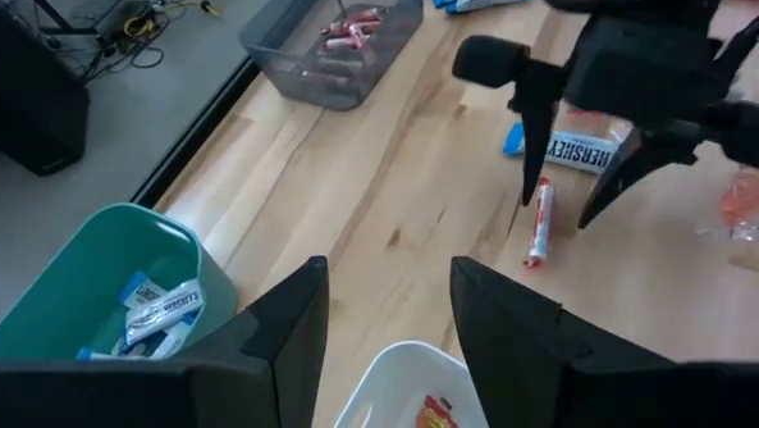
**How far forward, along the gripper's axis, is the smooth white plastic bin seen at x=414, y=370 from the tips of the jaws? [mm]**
86 mm

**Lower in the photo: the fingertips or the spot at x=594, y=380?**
the spot at x=594, y=380

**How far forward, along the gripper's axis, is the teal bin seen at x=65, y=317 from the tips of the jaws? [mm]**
200 mm

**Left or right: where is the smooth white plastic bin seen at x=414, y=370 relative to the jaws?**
right

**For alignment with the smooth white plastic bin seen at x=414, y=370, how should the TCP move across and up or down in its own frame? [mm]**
right by 23 mm / down by 111 mm

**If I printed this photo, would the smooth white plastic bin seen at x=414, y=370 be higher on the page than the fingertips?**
no

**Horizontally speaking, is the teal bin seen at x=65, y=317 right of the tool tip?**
no

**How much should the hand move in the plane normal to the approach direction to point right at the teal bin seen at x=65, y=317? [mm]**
left by 258 mm / down by 159 mm

